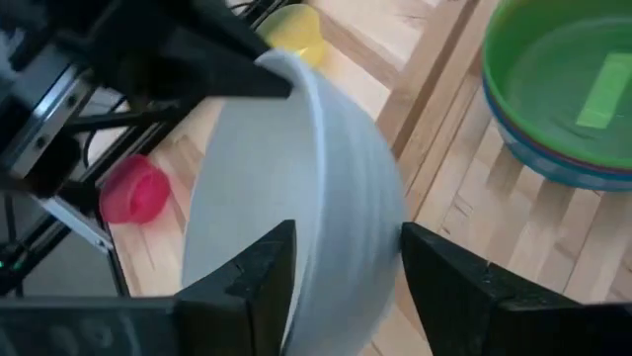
<question>What is the distance between the camera and the green bowl at (558, 41)? Round it.</question>
<answer>0.17 meters</answer>
<question>What is the distance between the camera and the blue bowl at (560, 171)? Round it.</question>
<answer>0.16 meters</answer>
<question>Shift needed to aim at the green bowl at (558, 41), excluding any forward motion? Round it.</question>
<answer>Right: 0.12 meters, then up: 0.07 meters</answer>
<question>In the image from the wrist camera, what shift lines the gripper up on the blue bowl at (560, 171)? Round it.</question>
<answer>Right: 0.11 meters, then up: 0.00 meters</answer>
